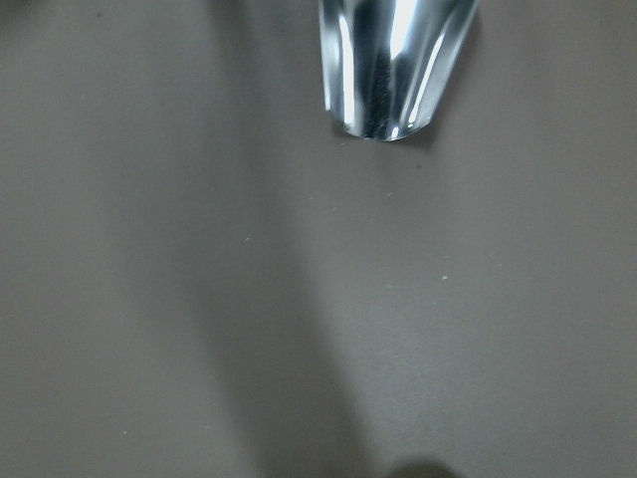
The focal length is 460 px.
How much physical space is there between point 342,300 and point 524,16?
0.739 ft

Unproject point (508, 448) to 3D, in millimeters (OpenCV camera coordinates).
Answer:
(135, 151, 329)

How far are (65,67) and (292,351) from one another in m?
0.264

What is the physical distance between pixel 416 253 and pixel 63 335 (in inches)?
10.78

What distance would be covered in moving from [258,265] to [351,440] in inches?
5.77

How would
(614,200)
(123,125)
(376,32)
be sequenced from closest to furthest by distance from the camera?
(376,32) → (614,200) → (123,125)

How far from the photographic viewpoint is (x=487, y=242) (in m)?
0.317

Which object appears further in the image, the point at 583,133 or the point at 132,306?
the point at 132,306

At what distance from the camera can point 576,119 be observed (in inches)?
11.97

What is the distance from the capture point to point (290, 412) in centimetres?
34.2

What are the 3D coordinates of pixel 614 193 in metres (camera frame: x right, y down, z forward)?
(0.197, -0.029, 0.306)

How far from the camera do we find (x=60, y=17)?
0.329 meters

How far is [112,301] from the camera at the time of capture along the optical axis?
34.6 cm

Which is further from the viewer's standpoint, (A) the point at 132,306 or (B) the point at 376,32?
(A) the point at 132,306

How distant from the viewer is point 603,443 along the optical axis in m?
0.323

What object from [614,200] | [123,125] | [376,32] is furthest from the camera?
[123,125]

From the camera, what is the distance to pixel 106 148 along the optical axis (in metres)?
0.335

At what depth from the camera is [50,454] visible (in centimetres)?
36.3

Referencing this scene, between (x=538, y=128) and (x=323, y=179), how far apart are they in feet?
0.484

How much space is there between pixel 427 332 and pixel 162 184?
21.8 centimetres

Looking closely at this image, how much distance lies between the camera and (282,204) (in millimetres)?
327

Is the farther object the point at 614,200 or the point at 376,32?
the point at 614,200

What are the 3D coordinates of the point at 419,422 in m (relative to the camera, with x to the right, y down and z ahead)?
(0.072, 0.134, 0.333)
